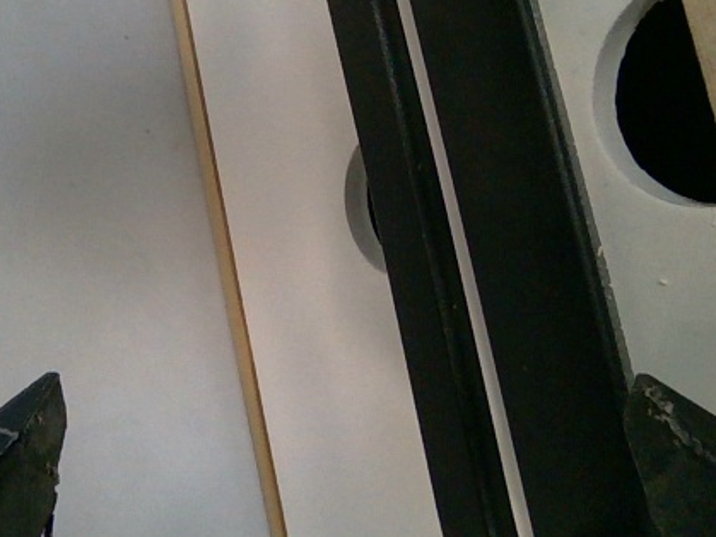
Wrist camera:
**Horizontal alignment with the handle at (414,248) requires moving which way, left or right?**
right

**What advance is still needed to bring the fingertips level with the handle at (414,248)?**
About 3.0 centimeters.

